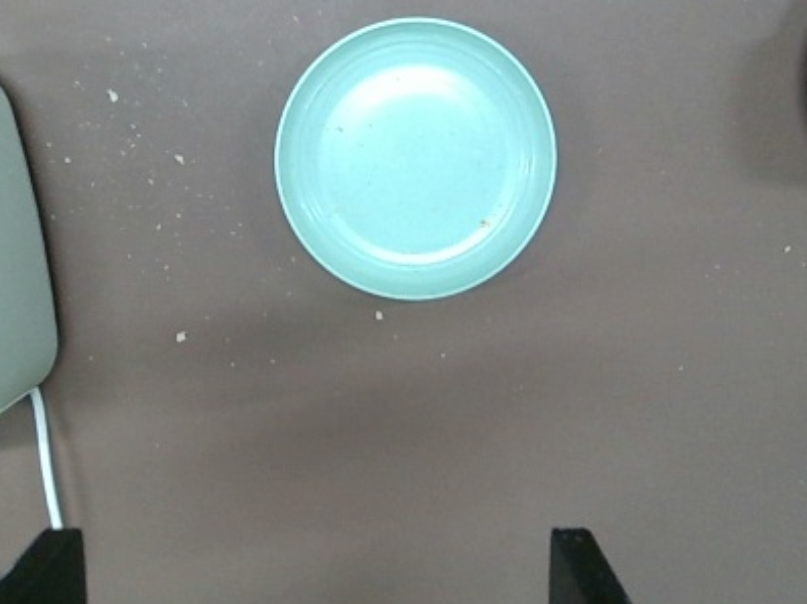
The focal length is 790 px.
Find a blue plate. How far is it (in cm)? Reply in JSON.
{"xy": [415, 151], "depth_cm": 57.1}
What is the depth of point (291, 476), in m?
0.62
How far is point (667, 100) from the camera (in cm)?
57.2
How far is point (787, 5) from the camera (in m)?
0.56
